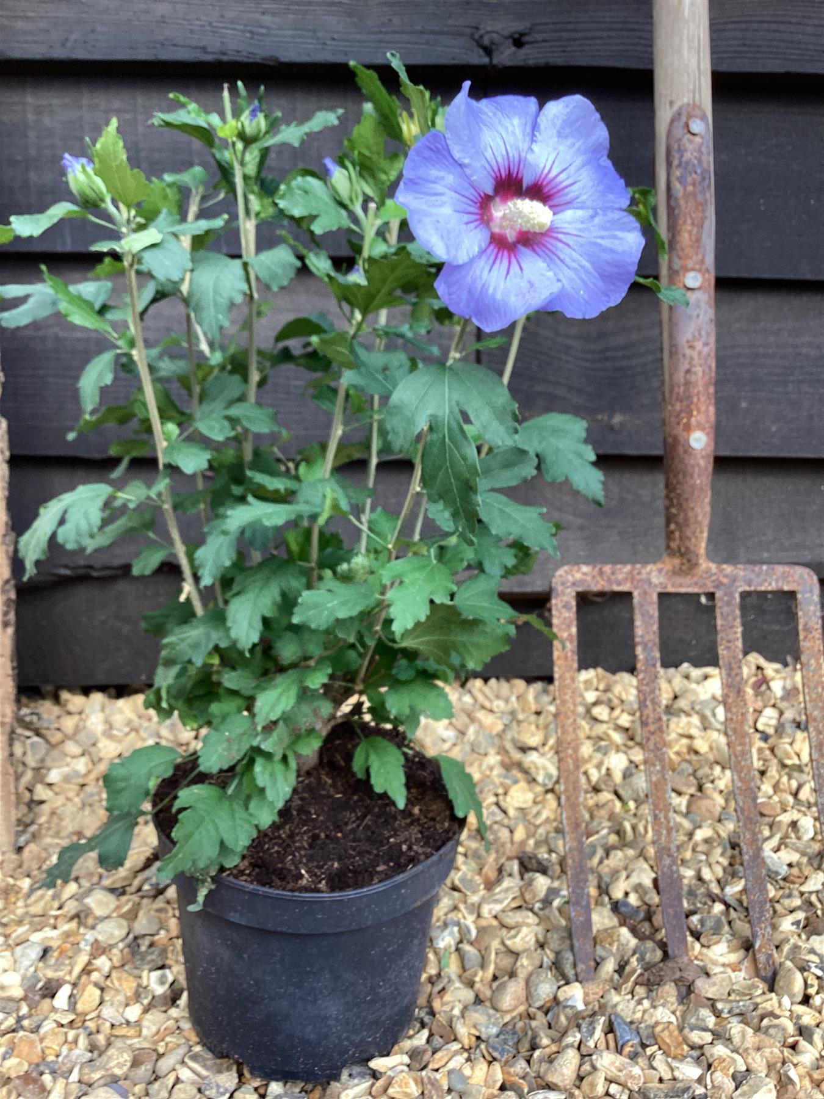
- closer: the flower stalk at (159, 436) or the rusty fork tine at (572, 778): the flower stalk
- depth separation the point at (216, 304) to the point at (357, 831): 5.0 inches
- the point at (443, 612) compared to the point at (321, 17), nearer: the point at (443, 612)
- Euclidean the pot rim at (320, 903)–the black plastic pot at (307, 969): 2.2 inches
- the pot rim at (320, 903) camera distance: 31.0 inches
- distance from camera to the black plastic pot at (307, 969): 32.0 inches
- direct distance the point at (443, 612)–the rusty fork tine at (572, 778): 9.3 inches
